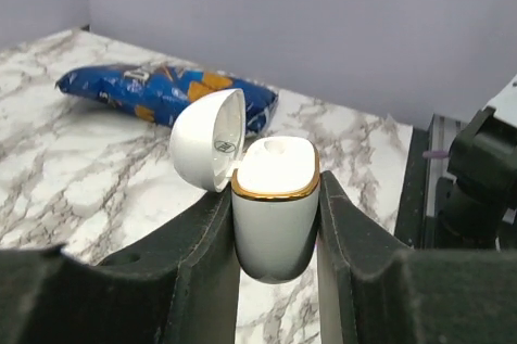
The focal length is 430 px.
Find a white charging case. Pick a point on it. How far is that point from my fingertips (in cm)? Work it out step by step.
Where the fingertips would meet: at (280, 181), depth ≈ 14.9 cm
White charging case: at (275, 181), depth ≈ 10.9 cm
Forward = object depth − fingertip depth = 10.9 − 14.9 = -4.0 cm
Right of the fingertips ≈ 0.0 cm
Down from the fingertips ≈ -0.5 cm
Distance = √(forward² + right² + down²) = √((-4.0)² + 0.0² + (-0.5)²) = 4.0 cm
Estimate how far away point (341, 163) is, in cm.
60.1
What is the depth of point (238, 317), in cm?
36.5
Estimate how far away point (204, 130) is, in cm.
11.1
